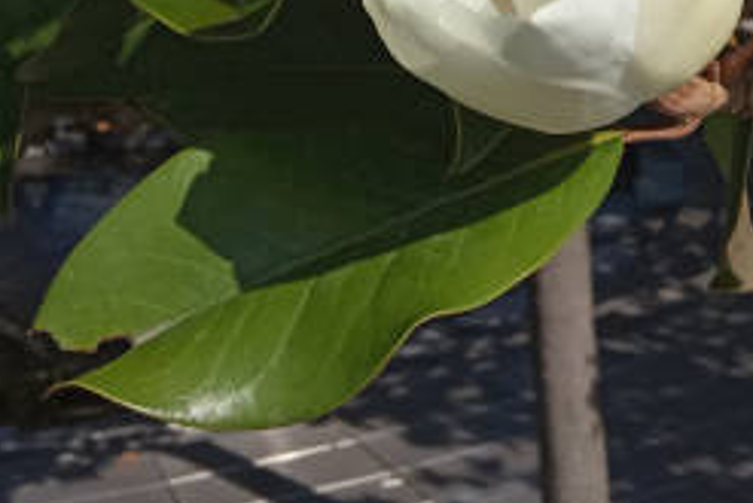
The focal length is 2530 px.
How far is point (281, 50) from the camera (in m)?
0.793
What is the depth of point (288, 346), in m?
0.740
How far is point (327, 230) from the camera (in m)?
0.758
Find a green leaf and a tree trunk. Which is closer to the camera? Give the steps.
Green leaf: at (309, 257), depth ≈ 75.7 cm
Tree trunk: at (574, 455), depth ≈ 466.9 cm
Compare the depths: 75.7 < 466.9
Closer: green leaf
